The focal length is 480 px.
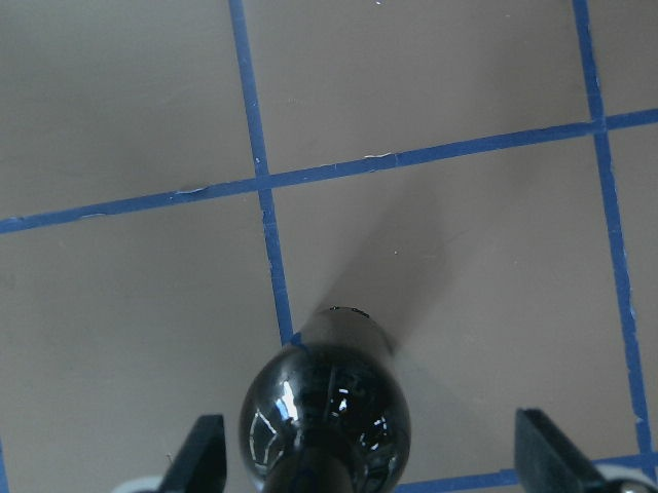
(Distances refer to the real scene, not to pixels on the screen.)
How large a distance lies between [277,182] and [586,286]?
233 mm

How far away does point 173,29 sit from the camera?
353mm

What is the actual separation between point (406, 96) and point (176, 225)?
0.637ft

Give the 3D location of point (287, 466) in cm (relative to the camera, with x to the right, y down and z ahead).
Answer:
(-1.5, 6.9, 14.6)

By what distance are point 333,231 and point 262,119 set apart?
9.8 centimetres

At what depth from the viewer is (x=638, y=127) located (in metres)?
0.33

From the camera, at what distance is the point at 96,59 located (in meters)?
0.36

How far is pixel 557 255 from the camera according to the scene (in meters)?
0.34

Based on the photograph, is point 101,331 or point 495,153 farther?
point 101,331

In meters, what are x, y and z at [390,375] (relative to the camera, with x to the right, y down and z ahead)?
(0.024, 0.057, 0.204)

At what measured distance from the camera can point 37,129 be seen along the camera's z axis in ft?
1.19

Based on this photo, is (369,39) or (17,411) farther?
(17,411)

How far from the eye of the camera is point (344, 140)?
34.5 centimetres

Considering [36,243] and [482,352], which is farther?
[36,243]

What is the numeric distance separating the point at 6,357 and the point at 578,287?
43.2cm

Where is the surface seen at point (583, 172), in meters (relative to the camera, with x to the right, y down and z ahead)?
(0.175, -0.050, 0.334)

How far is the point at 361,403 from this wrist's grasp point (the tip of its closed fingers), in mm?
20

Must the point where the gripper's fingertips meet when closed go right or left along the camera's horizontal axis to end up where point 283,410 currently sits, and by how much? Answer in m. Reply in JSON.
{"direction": "left", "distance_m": 0.030}

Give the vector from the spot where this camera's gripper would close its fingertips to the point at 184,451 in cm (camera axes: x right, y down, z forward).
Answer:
(-5.0, -0.6, -3.7)

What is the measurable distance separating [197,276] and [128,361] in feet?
0.28

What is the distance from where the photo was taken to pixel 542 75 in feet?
1.10

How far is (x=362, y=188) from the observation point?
34.5 centimetres

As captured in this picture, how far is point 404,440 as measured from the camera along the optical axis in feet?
0.63

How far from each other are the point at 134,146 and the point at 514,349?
31.7cm

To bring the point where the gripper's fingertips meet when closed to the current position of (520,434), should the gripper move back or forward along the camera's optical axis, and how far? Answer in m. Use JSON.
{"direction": "back", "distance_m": 0.026}
